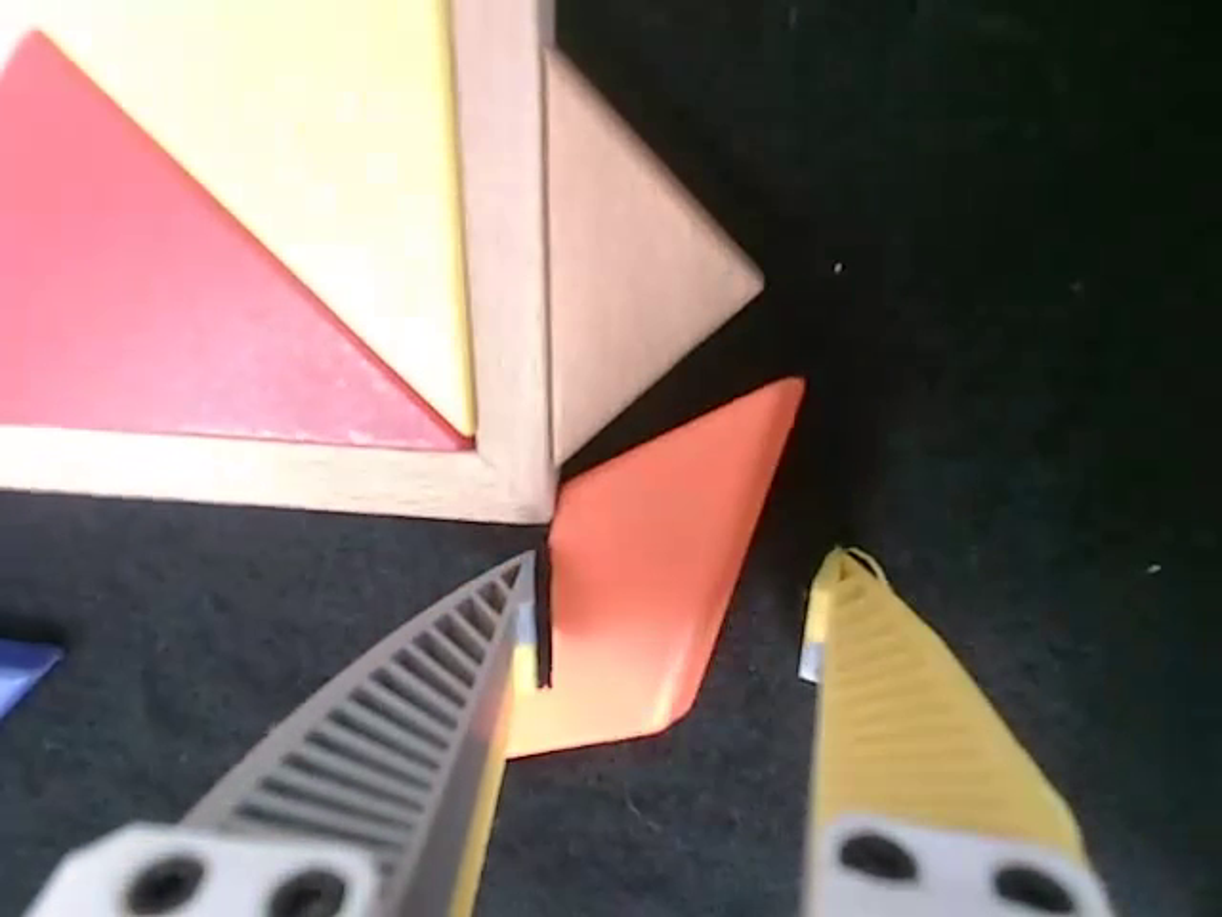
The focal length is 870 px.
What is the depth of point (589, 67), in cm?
10.0
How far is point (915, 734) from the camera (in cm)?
8.9
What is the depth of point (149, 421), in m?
0.12
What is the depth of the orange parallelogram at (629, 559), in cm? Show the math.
Actual size ≈ 2.7 cm
Endpoints: (550, 532), (732, 596)
Size in pixels = √((732 − 550)² + (596 − 532)²) = 193 px
Distance = focal length × actual size ÷ size in pixels = 870 × 2.7 ÷ 193 = 12.2 cm
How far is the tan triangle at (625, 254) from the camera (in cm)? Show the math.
Actual size ≈ 2.3 cm
Endpoints: (550, 257), (739, 251)
Size in pixels = √((739 − 550)² + (257 − 251)²) = 189 px
Distance = focal length × actual size ÷ size in pixels = 870 × 2.3 ÷ 189 = 10.6 cm
